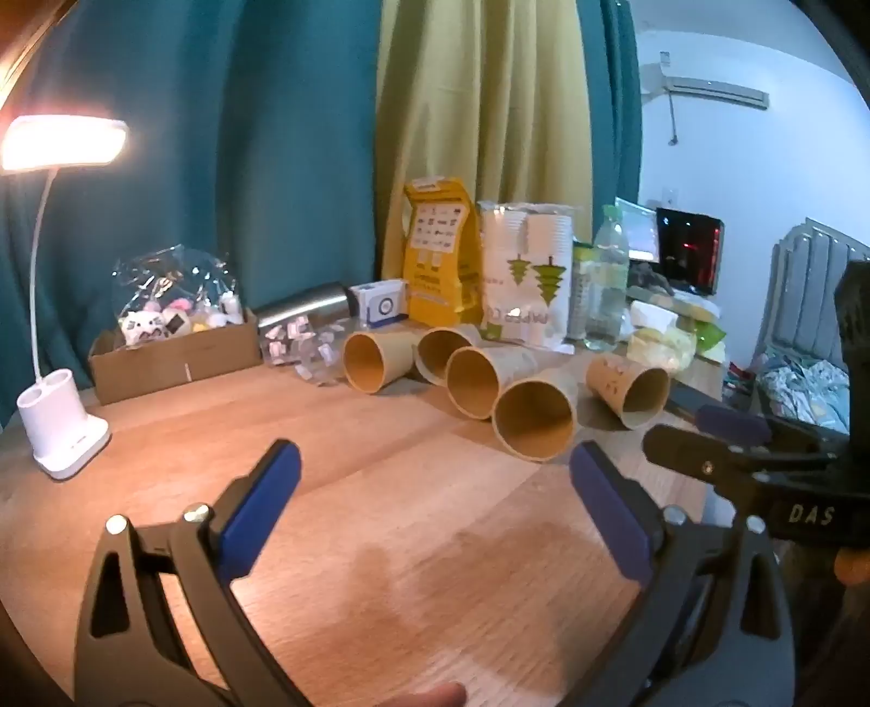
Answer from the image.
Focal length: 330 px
To keep a tool well away from the separate cup at <376, 357>, on which side of the paper cup at <647, 386> should it wait, right or left in the image?
Right.
Would the separate cup at <376, 357> have to move rightward in the image to sit directly above or below the paper cup at <647, 386>?
Yes.
